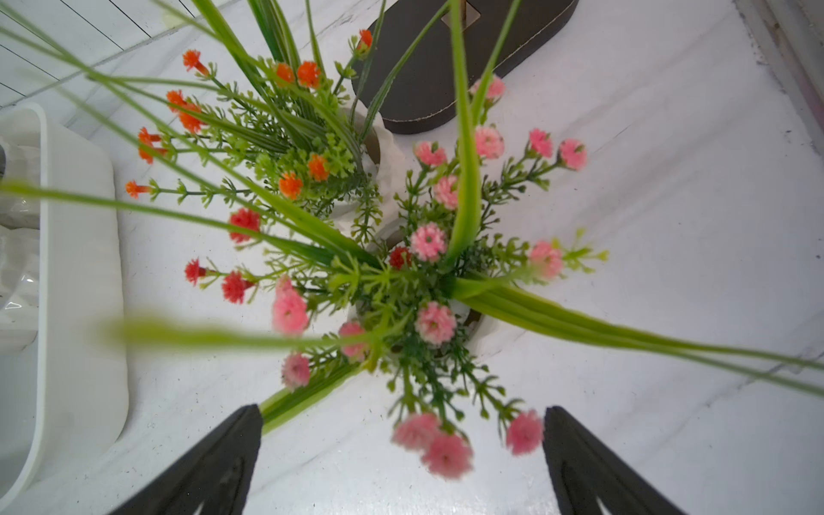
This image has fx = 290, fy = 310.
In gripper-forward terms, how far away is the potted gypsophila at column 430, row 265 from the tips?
0.6 in ahead.

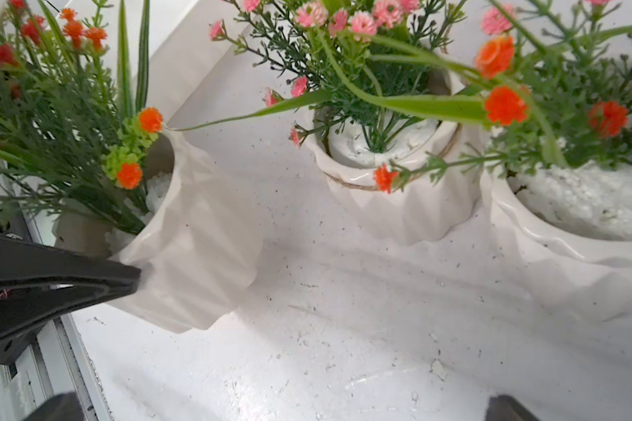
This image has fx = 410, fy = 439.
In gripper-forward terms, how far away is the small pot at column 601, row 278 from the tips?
2.3 in ahead.

